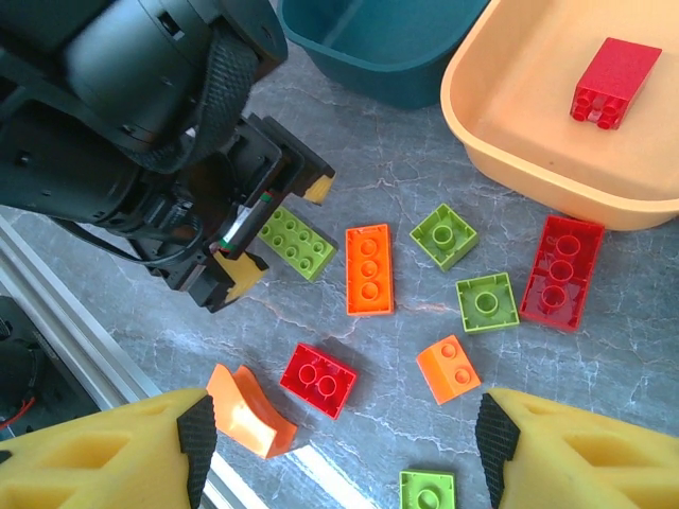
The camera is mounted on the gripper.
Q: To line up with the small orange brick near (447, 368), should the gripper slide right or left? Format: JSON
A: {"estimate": "right"}
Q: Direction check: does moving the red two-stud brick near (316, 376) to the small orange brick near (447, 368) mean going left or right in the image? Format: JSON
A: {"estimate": "right"}
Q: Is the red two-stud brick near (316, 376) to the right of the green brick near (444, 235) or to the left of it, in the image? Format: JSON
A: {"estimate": "left"}
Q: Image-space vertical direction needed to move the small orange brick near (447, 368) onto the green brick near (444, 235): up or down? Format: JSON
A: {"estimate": "up"}
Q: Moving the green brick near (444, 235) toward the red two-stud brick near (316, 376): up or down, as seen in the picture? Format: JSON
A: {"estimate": "down"}
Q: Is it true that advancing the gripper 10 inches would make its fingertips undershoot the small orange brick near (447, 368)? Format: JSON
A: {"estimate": false}
